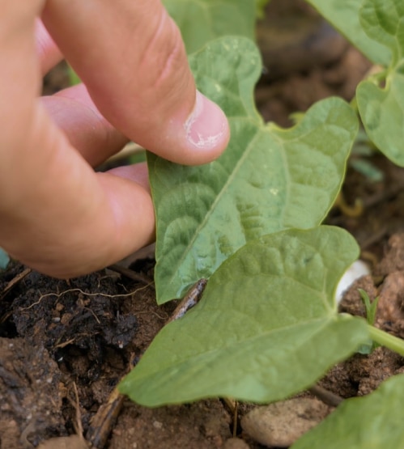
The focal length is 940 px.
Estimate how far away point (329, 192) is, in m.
0.215
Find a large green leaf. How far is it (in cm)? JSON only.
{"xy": [244, 174], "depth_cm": 21.9}
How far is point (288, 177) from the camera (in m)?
0.221
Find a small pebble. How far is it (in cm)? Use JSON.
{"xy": [283, 421], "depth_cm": 18.4}
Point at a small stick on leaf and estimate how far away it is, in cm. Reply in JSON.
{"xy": [189, 300], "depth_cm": 20.0}
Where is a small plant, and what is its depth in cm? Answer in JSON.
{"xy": [369, 320], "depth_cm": 20.6}
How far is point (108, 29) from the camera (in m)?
0.175
